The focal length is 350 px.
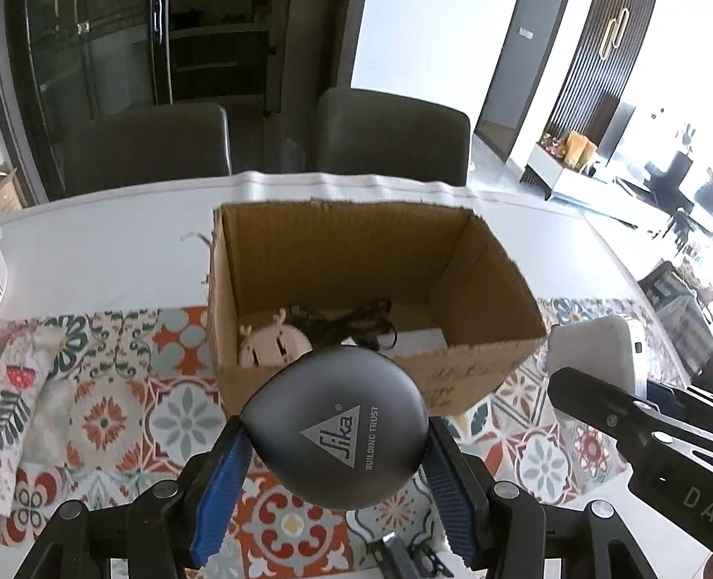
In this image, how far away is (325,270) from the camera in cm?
33.9

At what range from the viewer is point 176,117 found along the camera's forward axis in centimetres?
53.1

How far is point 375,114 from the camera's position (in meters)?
0.724

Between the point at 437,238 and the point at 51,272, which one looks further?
the point at 51,272

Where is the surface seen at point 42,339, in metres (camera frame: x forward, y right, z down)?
(0.263, -0.343, 0.040)

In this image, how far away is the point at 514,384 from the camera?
38.1cm

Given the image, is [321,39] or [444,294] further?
[321,39]

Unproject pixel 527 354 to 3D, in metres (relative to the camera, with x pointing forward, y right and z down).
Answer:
(0.237, 0.130, 0.045)

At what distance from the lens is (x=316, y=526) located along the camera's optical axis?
0.245 m

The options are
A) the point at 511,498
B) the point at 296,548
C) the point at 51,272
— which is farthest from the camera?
the point at 51,272

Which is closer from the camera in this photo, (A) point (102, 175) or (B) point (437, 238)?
(B) point (437, 238)

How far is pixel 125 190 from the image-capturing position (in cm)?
51.8

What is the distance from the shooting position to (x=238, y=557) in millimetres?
212

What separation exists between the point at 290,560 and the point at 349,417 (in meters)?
0.229

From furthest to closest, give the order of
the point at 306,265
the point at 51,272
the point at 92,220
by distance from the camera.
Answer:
1. the point at 92,220
2. the point at 51,272
3. the point at 306,265

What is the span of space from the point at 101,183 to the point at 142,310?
1.288ft

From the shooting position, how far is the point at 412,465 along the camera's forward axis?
9.8 centimetres

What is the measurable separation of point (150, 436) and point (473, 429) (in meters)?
0.329

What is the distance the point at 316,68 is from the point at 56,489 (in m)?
1.624

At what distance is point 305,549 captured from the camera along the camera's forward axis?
22.9 cm

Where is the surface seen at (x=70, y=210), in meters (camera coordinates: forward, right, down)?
(0.465, -0.514, -0.166)

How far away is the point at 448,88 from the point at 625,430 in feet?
5.058

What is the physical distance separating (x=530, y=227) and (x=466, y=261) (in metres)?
0.400
